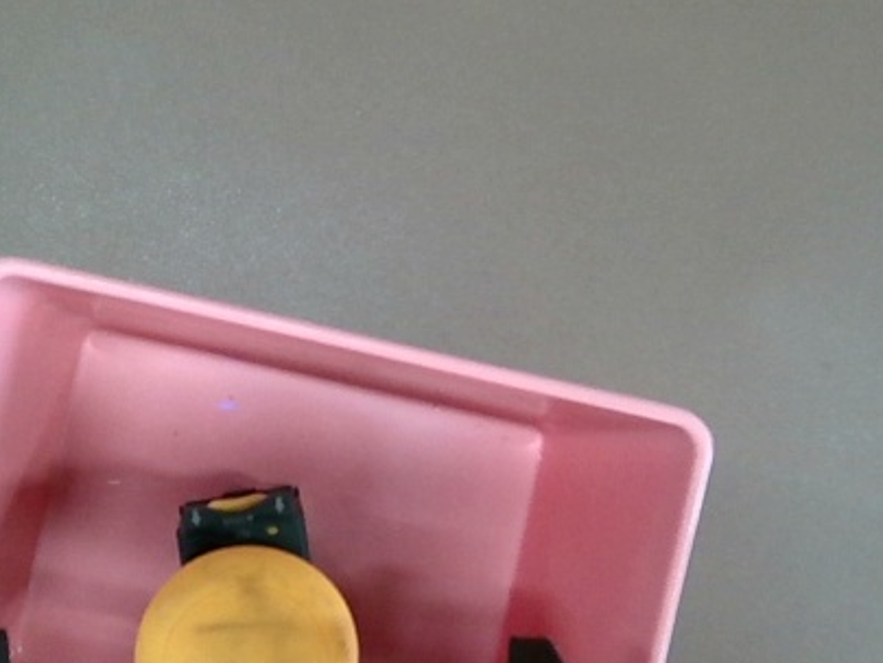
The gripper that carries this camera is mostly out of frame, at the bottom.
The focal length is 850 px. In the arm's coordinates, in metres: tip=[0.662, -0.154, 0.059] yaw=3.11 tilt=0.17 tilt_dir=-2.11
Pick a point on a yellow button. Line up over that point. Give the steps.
Yellow button: pixel (245, 661)
Where the gripper would land: (266, 657)
Gap right in the image ~ -0.004 m
Gap up in the image ~ 0.005 m
Image right, in the arm's axes = (cos(yaw), sin(yaw)) = (cos(3.11), sin(3.11)) = (-1.000, 0.032)
Image up, in the arm's axes = (-sin(yaw), cos(yaw)) = (-0.032, -1.000)
Move = gap right * image right + gap up * image up = -0.004 * (-1.000, 0.032) + 0.005 * (-0.032, -1.000) = (0.004, -0.005) m
Target = tip + move = (0.662, -0.154) + (0.004, -0.005) = (0.666, -0.159) m
Distance to move = sqrt(0.004**2 + (-0.005)**2) = 0.006 m
Lined up before moving (within 0.02 m)? 0.006 < 0.02, so yes
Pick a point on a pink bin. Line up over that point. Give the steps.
Pink bin: pixel (488, 504)
Where the gripper would land: (266, 657)
Gap right in the image ~ 0.062 m
Gap up in the image ~ 0.019 m
Image right, in the arm's axes = (cos(yaw), sin(yaw)) = (cos(3.11), sin(3.11)) = (-1.000, 0.032)
Image up, in the arm's axes = (-sin(yaw), cos(yaw)) = (-0.032, -1.000)
Move = gap right * image right + gap up * image up = 0.062 * (-1.000, 0.032) + 0.019 * (-0.032, -1.000) = (-0.063, -0.017) m
Target = tip + move = (0.662, -0.154) + (-0.063, -0.017) = (0.599, -0.171) m
Distance to move = sqrt((-0.063)**2 + (-0.017)**2) = 0.065 m
Lined up before moving (within 0.02 m)? 0.065 >= 0.02, so no
